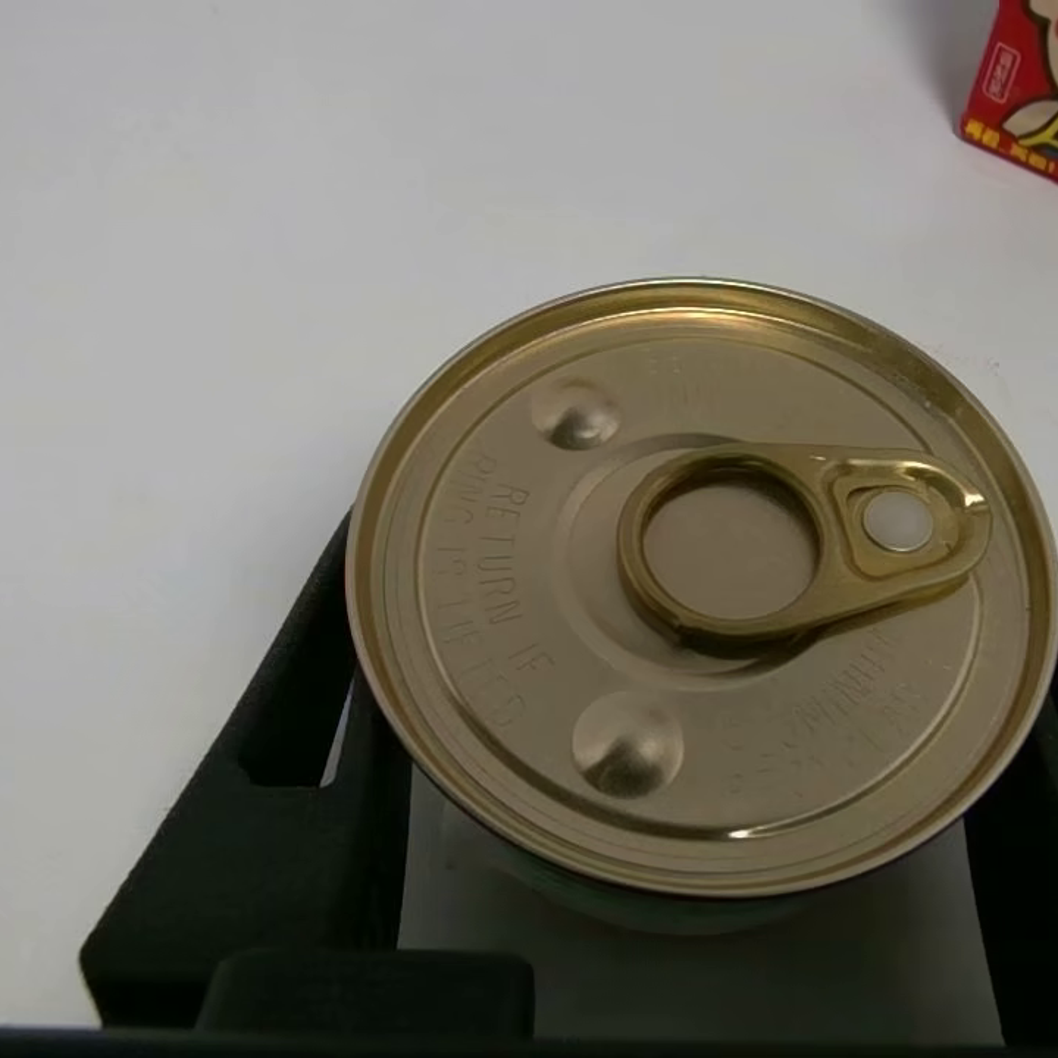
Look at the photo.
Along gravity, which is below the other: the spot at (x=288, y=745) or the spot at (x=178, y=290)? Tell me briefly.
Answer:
It's the spot at (x=178, y=290).
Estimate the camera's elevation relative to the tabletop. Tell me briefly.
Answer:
It's 117 mm up.
